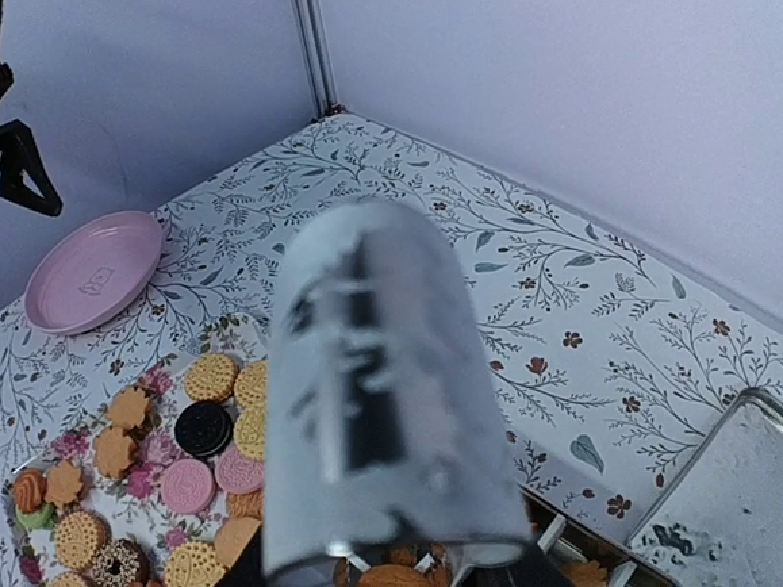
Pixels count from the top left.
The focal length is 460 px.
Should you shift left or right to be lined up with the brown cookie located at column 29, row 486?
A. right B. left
B
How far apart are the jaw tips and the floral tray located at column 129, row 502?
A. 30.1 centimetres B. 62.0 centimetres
A
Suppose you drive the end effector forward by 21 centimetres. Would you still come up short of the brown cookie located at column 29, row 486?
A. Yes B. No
B
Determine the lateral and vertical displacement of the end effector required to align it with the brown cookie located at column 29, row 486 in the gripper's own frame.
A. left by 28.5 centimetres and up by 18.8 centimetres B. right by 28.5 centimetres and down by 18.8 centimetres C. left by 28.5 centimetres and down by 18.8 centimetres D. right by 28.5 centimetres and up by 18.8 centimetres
C
